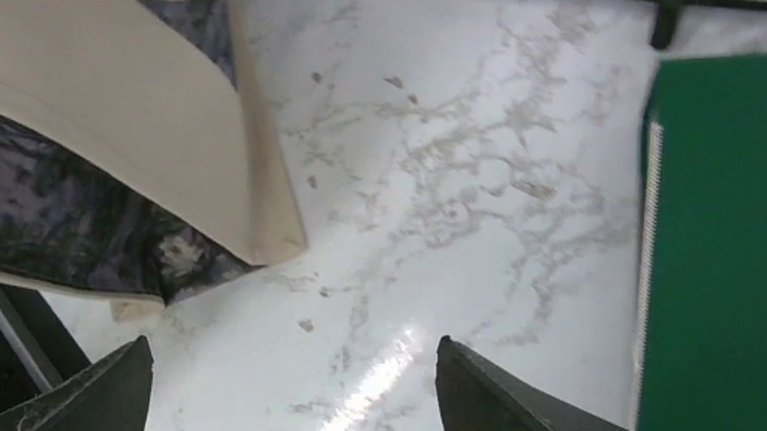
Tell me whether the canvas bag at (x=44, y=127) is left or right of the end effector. left
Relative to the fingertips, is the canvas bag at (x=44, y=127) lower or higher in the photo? higher
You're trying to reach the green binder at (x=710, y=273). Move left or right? right
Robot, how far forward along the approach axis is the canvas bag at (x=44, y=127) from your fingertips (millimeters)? 132 mm
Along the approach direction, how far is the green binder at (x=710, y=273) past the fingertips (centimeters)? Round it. 9 cm
